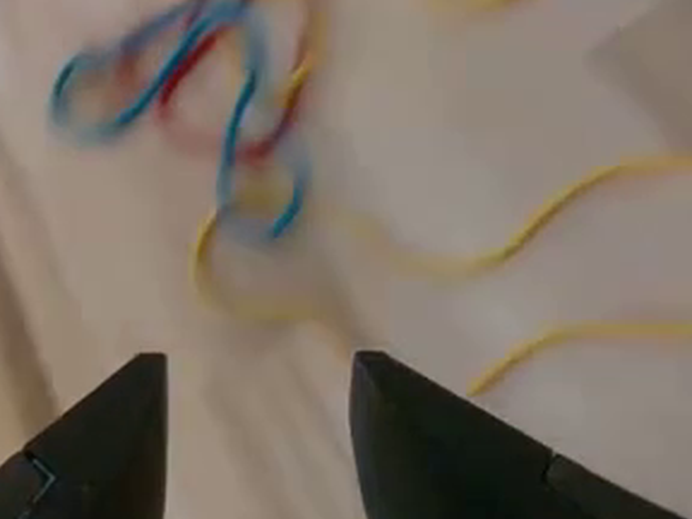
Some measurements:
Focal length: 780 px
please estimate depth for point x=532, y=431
7.2 inches.
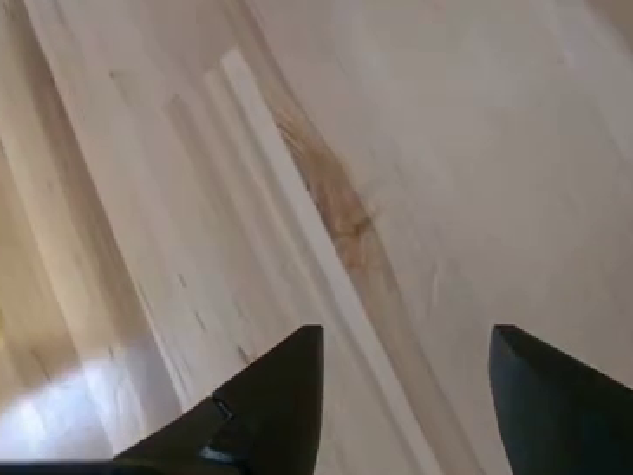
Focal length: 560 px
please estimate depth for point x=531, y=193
5.9 inches.
